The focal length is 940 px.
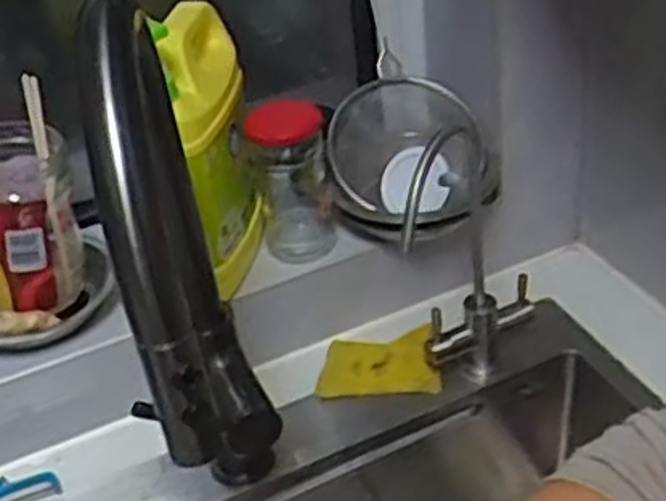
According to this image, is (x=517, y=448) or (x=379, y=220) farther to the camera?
(x=517, y=448)

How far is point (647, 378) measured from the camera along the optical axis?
861 millimetres

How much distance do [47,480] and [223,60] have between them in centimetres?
37.9

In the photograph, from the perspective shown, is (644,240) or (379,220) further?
(644,240)

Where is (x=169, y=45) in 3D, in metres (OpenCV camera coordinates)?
(-0.122, -0.153, 0.712)

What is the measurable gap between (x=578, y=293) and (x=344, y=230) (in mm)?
251

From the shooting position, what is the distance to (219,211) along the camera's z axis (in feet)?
2.65

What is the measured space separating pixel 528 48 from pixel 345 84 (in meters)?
0.27

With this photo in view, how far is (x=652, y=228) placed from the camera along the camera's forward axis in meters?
0.99

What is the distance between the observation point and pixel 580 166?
3.084 ft

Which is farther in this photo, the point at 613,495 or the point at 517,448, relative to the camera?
the point at 517,448

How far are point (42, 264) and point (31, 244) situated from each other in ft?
0.06

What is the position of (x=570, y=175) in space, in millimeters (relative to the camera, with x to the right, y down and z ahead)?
(240, -76, 940)

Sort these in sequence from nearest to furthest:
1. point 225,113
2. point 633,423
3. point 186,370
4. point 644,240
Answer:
point 633,423 < point 186,370 < point 225,113 < point 644,240

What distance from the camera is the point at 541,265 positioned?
0.96 m

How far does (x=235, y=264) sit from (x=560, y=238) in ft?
1.18

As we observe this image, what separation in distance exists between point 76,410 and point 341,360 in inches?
9.41

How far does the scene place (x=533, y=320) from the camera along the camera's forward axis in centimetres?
88.7

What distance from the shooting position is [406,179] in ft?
2.82

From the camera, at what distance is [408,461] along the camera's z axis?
87.2 centimetres

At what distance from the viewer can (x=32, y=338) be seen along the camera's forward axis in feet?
2.54

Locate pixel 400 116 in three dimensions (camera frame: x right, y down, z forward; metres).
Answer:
(0.065, -0.130, 0.909)

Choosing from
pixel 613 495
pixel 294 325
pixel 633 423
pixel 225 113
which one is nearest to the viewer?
pixel 613 495
